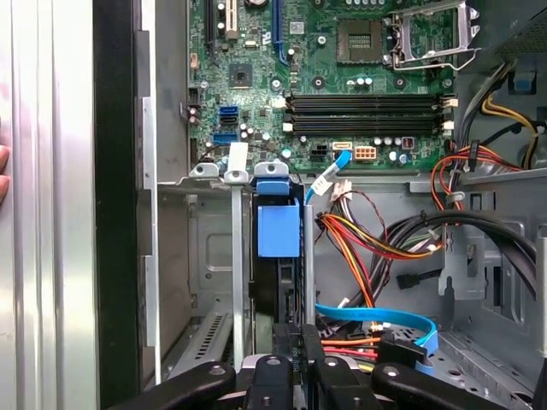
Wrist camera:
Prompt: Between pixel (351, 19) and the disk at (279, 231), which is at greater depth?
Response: pixel (351, 19)

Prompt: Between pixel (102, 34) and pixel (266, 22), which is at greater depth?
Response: pixel (266, 22)

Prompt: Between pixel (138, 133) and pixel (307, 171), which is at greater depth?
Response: pixel (307, 171)

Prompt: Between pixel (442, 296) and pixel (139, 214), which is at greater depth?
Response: pixel (442, 296)

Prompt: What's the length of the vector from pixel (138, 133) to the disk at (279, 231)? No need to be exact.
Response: 3 inches

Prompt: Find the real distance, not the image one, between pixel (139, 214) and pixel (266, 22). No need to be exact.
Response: 9 inches

